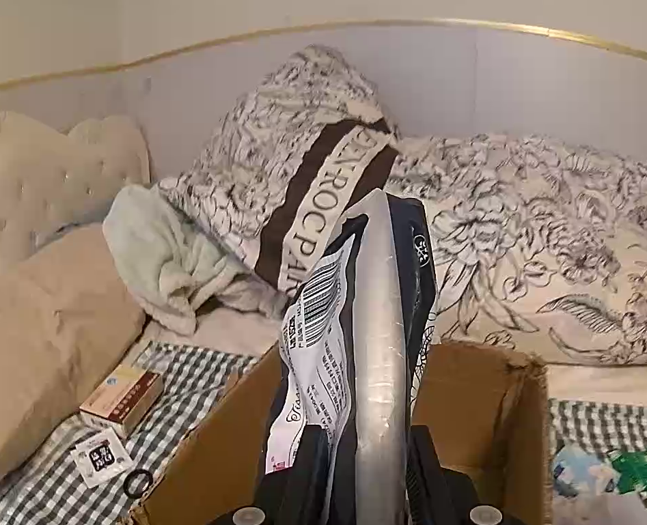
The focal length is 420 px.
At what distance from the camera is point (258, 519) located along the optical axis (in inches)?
2.79

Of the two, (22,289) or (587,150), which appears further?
(587,150)

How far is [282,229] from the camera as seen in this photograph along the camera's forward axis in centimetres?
58.3

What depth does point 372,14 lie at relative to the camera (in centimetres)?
114.3

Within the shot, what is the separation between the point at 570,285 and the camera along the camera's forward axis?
1.632 feet

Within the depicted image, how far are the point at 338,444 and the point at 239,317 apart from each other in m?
0.648

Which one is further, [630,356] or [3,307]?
[3,307]

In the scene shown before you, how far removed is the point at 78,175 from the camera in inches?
49.80

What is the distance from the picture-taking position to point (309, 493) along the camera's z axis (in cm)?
8.0

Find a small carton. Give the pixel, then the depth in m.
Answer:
(120, 400), 0.466 m

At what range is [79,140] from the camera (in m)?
1.293

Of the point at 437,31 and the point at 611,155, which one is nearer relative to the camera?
the point at 611,155

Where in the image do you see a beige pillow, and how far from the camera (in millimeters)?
[4,356], 430 millimeters

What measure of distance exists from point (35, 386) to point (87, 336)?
0.448 feet

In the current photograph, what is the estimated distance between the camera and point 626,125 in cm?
97.0

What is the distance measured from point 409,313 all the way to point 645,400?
1.798 feet

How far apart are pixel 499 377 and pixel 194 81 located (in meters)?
1.497

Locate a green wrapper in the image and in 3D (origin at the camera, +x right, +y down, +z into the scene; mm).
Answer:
(643, 468), at (339, 206, 311)

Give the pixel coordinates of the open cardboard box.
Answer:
(489, 410)

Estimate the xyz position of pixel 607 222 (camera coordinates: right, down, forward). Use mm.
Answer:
(488, -90, 613)

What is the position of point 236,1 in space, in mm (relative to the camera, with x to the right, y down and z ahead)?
(-321, -934, 1266)
